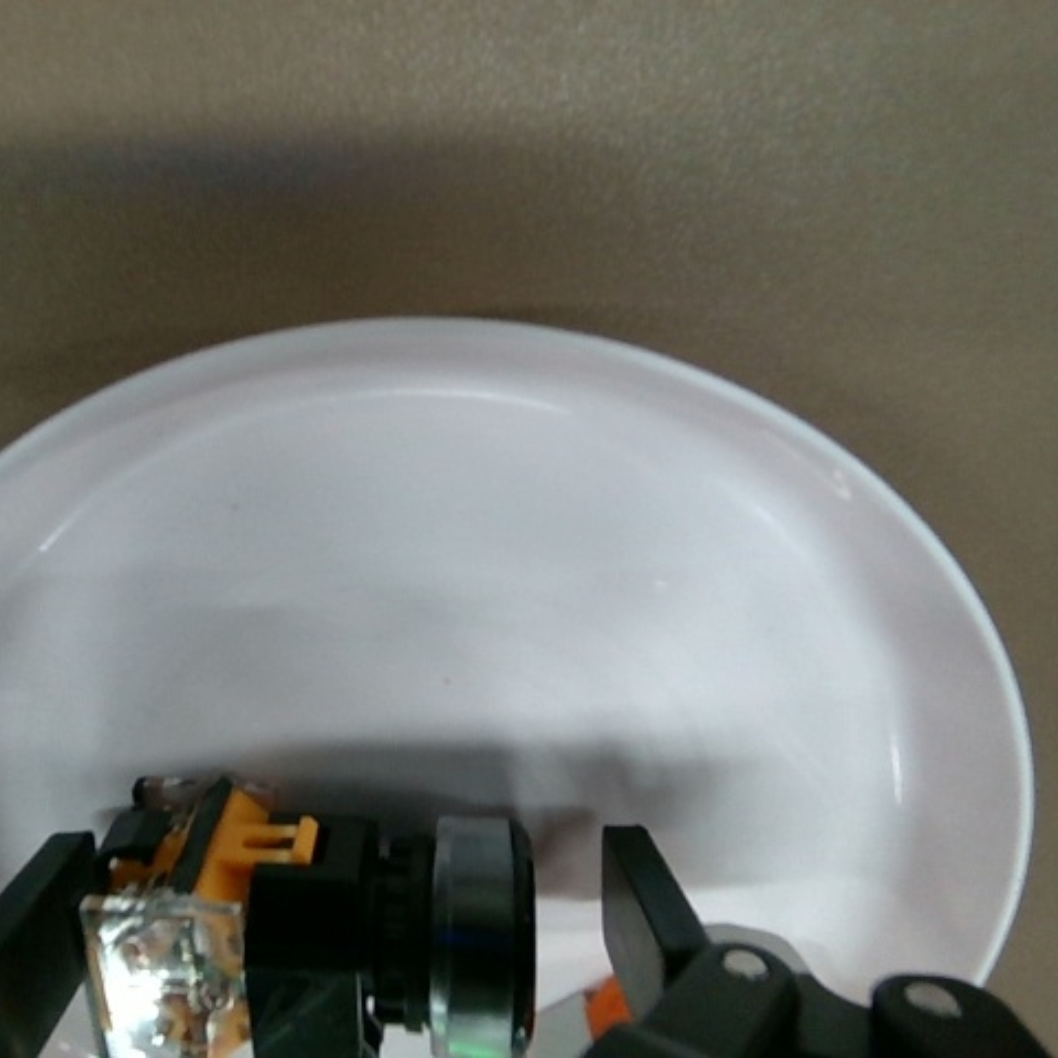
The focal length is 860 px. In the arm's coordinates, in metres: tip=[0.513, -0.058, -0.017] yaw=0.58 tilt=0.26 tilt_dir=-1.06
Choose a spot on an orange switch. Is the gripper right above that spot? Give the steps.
Orange switch: at (303, 904)
Going straight down, the gripper lands at: (349, 842)
Gap right in the image ≈ -0.004 m
Gap up in the image ≈ 0.019 m, ignoring height (the point only appears below the landing spot because of the viewpoint)
Image right, in the arm's axes = (cos(yaw), sin(yaw)) = (cos(0.58), sin(0.58)) = (0.836, 0.548)
Image up, in the arm's axes = (-sin(yaw), cos(yaw)) = (-0.548, 0.836)
Move = gap right × image right + gap up × image up = -0.004 × (0.836, 0.548) + 0.019 × (-0.548, 0.836) = (-0.014, 0.014) m
Goal = tip + move = (0.513, -0.058) + (-0.014, 0.014) = (0.499, -0.044) m
Distance to move = √((-0.014)² + 0.014²) = 0.01980 m
Lined up (within 0.02 m)? 0.01980 < 0.02, so yes
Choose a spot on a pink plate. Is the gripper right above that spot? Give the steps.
Pink plate: at (424, 549)
Going straight down, the gripper lands at: (349, 842)
Gap right in the image ≈ 0.014 m
Gap up in the image ≈ 0.066 m
Image right, in the arm's axes = (cos(yaw), sin(yaw)) = (cos(0.58), sin(0.58)) = (0.836, 0.548)
Image up, in the arm's axes = (-sin(yaw), cos(yaw)) = (-0.548, 0.836)
Move = gap right × image right + gap up × image up = 0.014 × (0.836, 0.548) + 0.066 × (-0.548, 0.836) = (-0.024, 0.063) m
Goal = tip + move = (0.513, -0.058) + (-0.024, 0.063) = (0.489, 0.005) m
Distance to move = √((-0.024)² + 0.063²) = 0.067 m
Lined up (within 0.02 m)? 0.067 ≥ 0.02, so no
